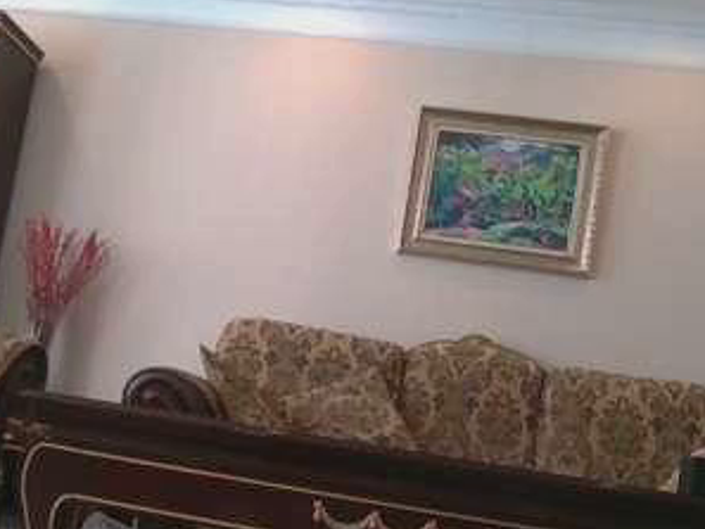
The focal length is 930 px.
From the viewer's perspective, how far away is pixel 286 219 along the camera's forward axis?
4100mm

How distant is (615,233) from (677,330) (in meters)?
0.47

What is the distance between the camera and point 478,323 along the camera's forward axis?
392.2 cm

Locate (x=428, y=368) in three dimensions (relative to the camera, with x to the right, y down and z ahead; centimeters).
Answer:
(29.0, 41.1, 363.2)

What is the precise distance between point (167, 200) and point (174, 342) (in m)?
0.65

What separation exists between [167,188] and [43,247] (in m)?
0.61

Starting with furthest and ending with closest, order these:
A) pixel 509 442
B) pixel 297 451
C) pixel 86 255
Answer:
pixel 86 255, pixel 509 442, pixel 297 451

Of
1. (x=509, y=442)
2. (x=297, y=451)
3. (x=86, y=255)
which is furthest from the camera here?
(x=86, y=255)

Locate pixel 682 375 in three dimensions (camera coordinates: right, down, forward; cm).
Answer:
(132.1, 45.5, 379.1)

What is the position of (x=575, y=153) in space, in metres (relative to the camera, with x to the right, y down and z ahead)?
(0.930, -0.461, 4.029)

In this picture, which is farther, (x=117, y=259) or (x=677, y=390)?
(x=117, y=259)

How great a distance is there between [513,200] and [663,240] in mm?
629

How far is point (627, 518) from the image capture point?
5.607 feet

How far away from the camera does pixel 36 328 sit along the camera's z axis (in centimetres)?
384.5

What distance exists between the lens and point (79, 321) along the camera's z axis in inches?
160.94

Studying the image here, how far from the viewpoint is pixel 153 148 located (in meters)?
4.23

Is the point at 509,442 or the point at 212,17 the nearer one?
the point at 509,442

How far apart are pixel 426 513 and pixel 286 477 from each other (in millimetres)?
279

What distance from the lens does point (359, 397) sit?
11.307ft

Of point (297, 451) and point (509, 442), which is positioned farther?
point (509, 442)

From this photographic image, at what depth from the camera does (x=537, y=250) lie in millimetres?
3959

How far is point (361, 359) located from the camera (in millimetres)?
3625

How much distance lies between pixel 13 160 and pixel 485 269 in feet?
7.14
